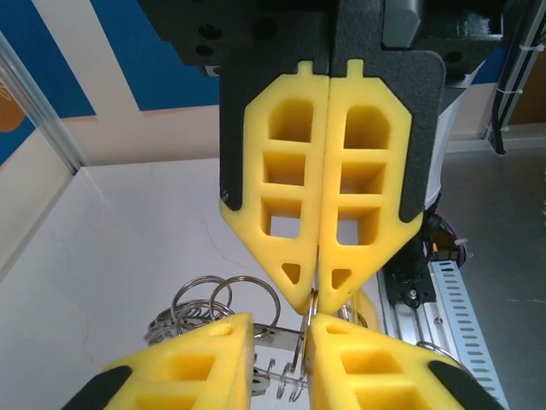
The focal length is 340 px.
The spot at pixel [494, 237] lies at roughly 22.5 in from the camera.
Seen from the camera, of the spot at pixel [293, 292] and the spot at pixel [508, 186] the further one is the spot at pixel [508, 186].
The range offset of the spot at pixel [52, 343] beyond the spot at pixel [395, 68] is 18.4 in.
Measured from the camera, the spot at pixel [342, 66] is 3.0 in away.
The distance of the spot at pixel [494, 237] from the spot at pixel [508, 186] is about 5.5 in.
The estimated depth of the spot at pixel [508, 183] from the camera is 25.6 in.
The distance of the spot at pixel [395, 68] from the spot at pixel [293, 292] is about 2.3 in.
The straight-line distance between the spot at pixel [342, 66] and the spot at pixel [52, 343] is 25.7 in.
